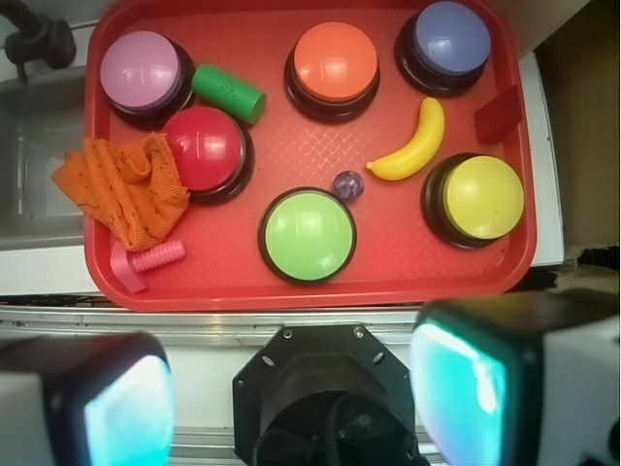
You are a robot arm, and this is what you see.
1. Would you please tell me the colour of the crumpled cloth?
The crumpled cloth is orange.
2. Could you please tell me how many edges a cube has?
Twelve edges
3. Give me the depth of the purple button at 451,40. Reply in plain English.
From the viewpoint of this photo, the purple button at 451,40 is 270 millimetres away.
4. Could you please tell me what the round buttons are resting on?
They are resting on a red tray with a textured surface.
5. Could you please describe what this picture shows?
The picture looks down on a red tray holding six round, colourful buttons, a yellow banana, a crumpled orange cloth and a few small objects, with parts of a gripper at the bottom.
